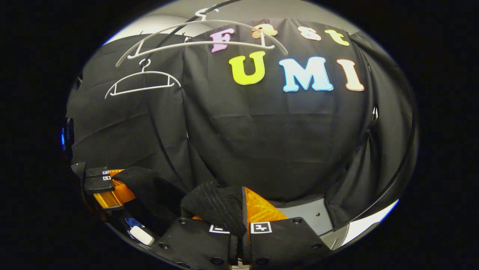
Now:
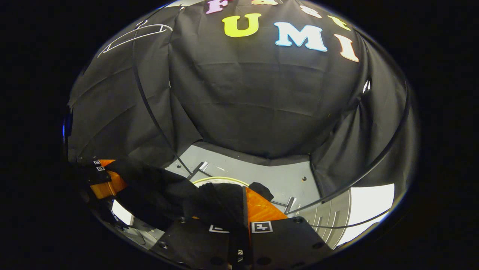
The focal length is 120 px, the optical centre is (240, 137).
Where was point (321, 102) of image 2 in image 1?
[331, 144]
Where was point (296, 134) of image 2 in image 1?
[310, 178]
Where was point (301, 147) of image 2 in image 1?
[315, 188]
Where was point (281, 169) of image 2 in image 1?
[297, 211]
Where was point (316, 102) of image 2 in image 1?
[327, 146]
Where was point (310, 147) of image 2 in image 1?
[324, 186]
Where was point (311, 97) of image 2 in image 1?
[322, 142]
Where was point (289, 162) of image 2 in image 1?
[304, 203]
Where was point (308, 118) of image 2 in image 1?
[320, 162]
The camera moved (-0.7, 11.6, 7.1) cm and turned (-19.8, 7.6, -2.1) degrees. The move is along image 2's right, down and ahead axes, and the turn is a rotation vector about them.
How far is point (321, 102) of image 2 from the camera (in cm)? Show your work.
Same point in image 1: (331, 144)
Lens distortion: too large to triangulate
Depth by eye ≈ 67.3 cm
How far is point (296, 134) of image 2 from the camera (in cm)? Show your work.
Same point in image 1: (310, 178)
Lens distortion: too large to triangulate
Depth by eye ≈ 89.9 cm
